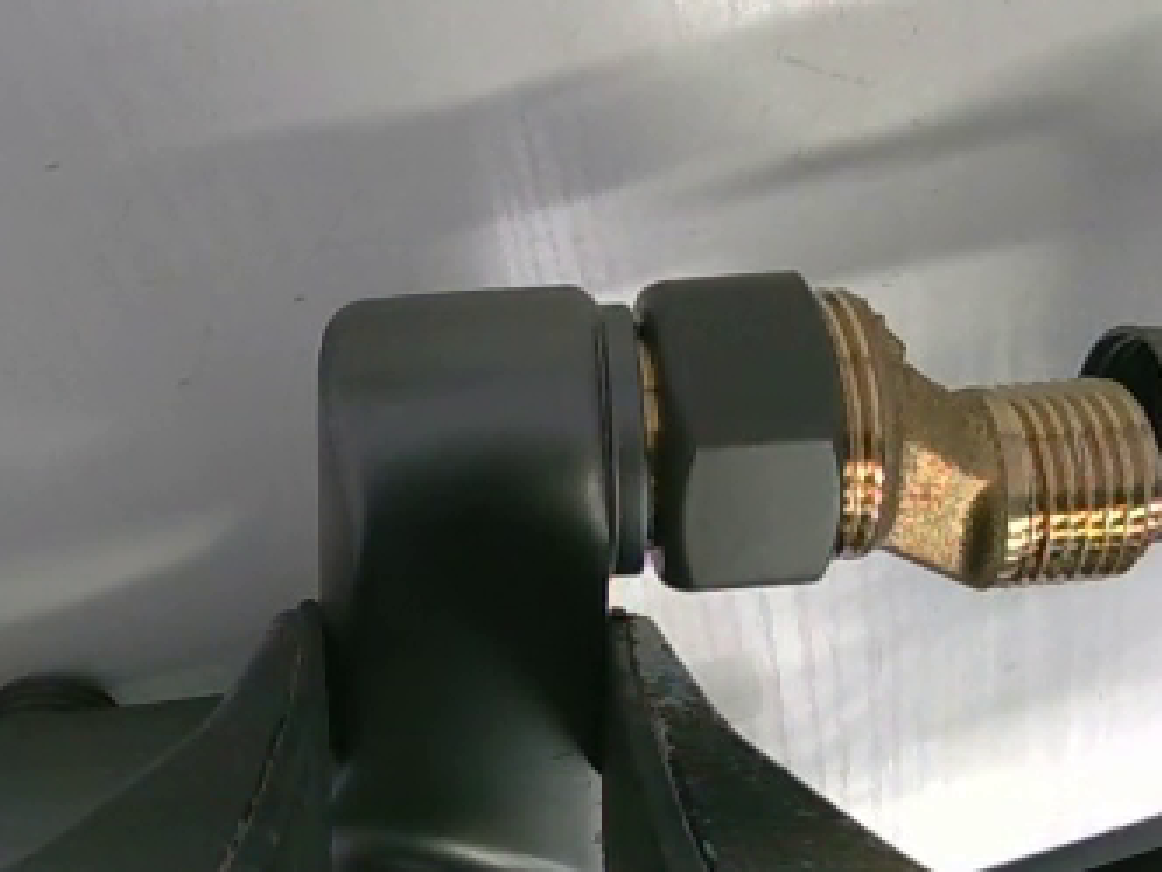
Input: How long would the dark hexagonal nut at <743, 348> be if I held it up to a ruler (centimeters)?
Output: ~2.7 cm
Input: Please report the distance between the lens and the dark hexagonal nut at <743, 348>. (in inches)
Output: ~4.7 in
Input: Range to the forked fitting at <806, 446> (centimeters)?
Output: ~11.6 cm
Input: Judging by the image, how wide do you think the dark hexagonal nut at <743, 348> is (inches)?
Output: ~0.6 in
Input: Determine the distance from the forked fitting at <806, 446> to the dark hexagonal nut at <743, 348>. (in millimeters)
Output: ~10 mm
